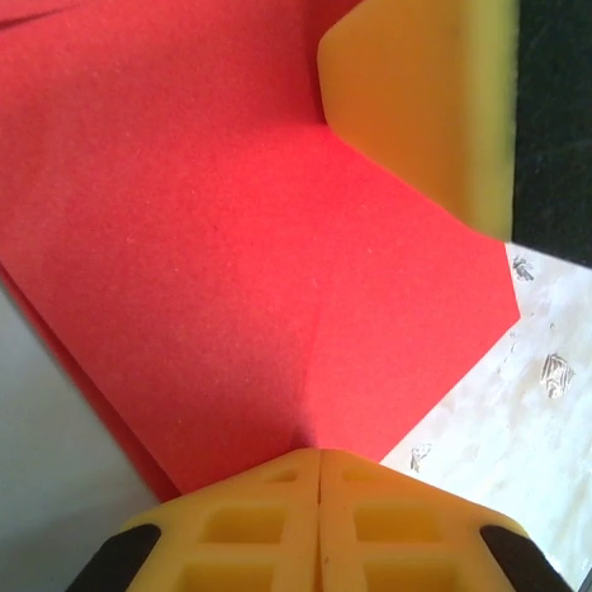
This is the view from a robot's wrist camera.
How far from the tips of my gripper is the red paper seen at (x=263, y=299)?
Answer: 3.6 centimetres
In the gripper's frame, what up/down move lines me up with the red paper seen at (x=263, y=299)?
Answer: 3.4 centimetres up
